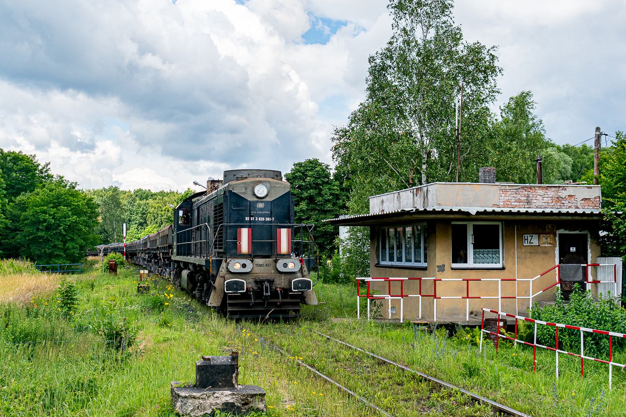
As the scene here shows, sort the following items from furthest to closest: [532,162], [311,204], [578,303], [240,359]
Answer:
1. [311,204]
2. [532,162]
3. [578,303]
4. [240,359]

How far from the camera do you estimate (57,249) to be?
37085 millimetres

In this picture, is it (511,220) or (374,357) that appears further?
(511,220)

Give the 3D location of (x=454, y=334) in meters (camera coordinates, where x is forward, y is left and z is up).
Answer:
(12.40, -3.45, -3.07)

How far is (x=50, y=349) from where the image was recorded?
747cm

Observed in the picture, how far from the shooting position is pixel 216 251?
13938 millimetres

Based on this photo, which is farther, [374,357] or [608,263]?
[608,263]

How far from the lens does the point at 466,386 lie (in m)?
7.44

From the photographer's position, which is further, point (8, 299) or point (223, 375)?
point (8, 299)

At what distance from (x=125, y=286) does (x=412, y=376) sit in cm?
1684

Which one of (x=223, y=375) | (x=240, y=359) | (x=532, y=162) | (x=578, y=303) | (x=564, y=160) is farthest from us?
(x=564, y=160)

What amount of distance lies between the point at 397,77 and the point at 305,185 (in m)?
16.2

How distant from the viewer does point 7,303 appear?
11.7 metres

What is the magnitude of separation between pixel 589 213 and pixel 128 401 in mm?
11804

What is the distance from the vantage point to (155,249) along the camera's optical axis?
99.4ft

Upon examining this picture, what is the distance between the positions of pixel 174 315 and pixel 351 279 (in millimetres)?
13658

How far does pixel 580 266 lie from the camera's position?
1293cm

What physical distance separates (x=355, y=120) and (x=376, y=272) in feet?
52.7

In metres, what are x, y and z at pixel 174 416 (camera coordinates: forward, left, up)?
(5.45, 1.49, -2.24)

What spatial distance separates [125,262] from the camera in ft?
136

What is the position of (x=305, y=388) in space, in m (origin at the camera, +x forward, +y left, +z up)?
(6.89, 0.10, -2.45)

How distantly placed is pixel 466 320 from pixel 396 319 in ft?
5.61

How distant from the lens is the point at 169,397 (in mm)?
5960
